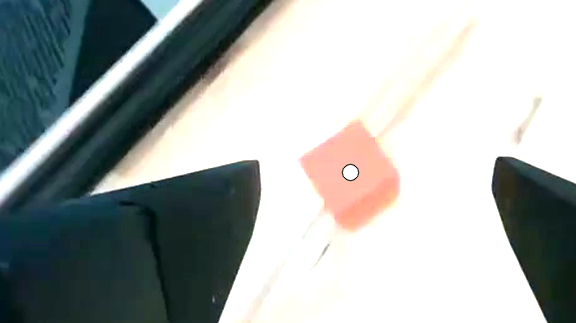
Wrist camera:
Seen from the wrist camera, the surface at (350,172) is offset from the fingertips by 6 millimeters to the left.
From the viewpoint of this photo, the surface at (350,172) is 154 millimeters away.
